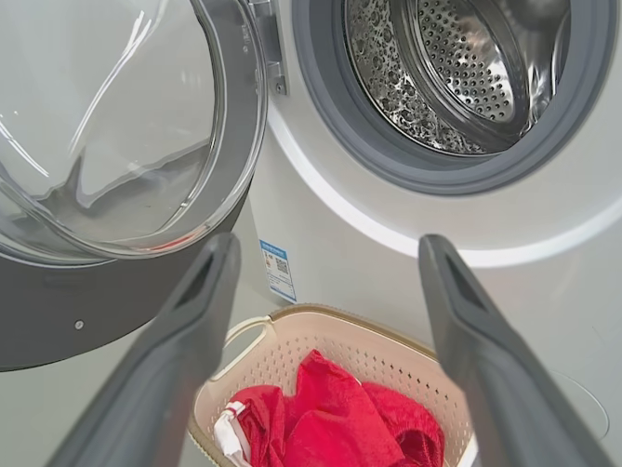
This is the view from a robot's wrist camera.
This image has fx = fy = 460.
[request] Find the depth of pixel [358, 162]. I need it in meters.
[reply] 0.534 meters
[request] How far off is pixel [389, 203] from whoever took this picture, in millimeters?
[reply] 536 millimeters
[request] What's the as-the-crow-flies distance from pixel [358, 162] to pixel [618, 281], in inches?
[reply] 11.2 inches
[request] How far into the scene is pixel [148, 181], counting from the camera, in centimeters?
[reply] 38.9 centimeters
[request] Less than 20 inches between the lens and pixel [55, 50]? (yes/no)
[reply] yes
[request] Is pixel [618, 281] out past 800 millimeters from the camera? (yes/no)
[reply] no
